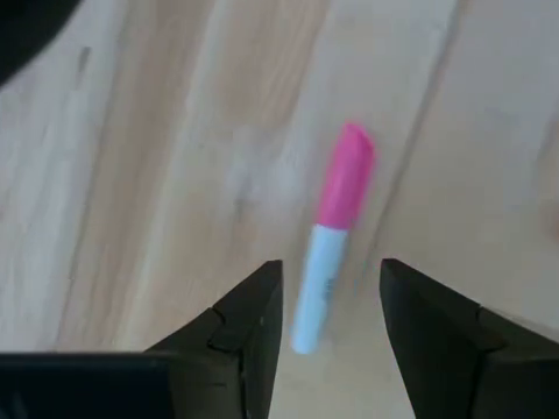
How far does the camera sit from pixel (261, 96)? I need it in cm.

14.8 cm

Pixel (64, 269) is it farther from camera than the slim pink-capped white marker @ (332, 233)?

yes

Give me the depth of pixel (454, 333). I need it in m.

0.064 m

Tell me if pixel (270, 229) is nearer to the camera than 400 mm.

yes

